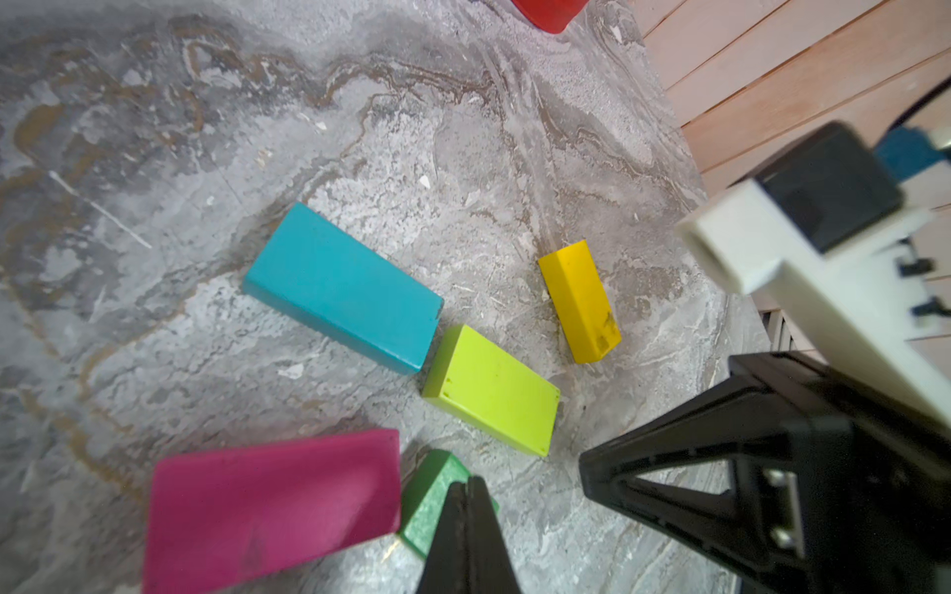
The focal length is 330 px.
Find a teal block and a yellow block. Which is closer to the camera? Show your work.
Teal block: pixel (318, 275), depth ~ 10.3 cm
Yellow block: pixel (569, 271), depth ~ 17.6 cm
Depths: 10.3 < 17.6
Answer: teal block
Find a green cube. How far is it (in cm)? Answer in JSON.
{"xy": [441, 471], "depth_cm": 11.6}
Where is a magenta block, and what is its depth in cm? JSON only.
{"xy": [252, 512], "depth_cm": 8.3}
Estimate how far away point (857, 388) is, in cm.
11.3
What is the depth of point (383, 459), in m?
0.103
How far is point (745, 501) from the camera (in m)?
0.120
